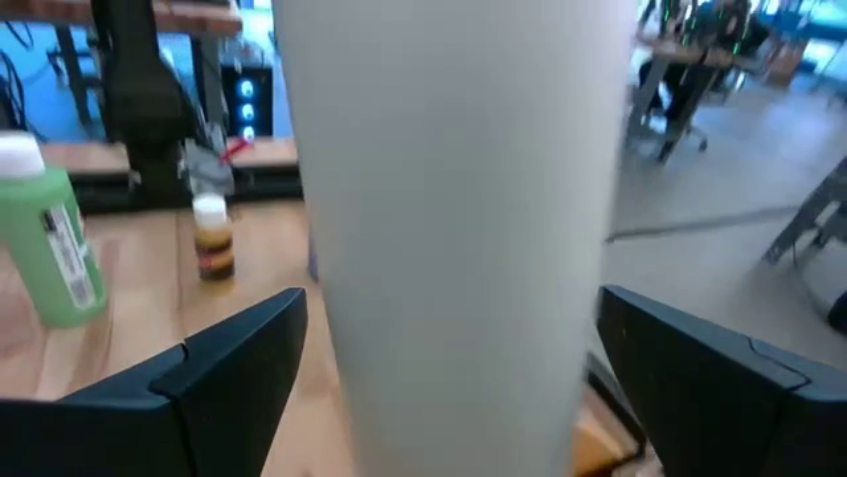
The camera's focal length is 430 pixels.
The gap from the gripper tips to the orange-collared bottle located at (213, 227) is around 0.348 meters.
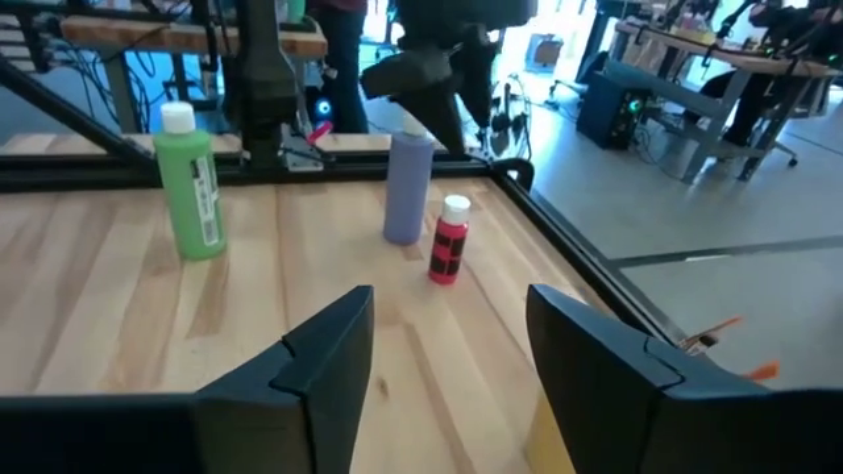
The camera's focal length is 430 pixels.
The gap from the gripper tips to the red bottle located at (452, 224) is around 0.341 meters.
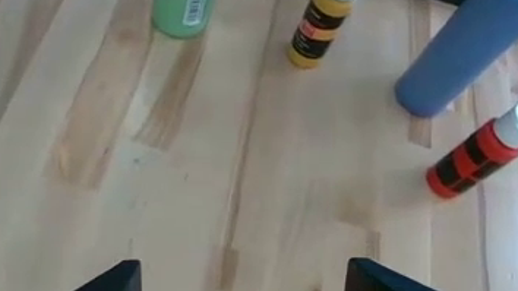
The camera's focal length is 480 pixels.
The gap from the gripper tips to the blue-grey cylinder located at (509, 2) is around 0.331 meters.
